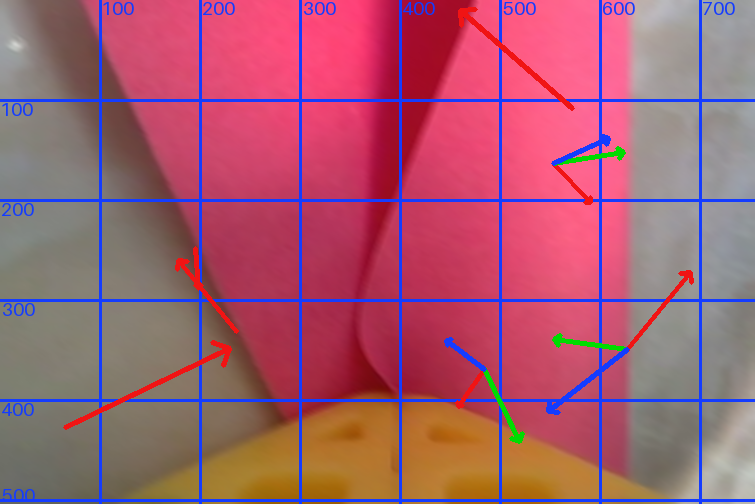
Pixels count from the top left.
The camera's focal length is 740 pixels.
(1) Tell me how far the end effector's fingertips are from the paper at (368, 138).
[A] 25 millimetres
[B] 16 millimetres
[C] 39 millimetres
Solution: [C] 39 millimetres
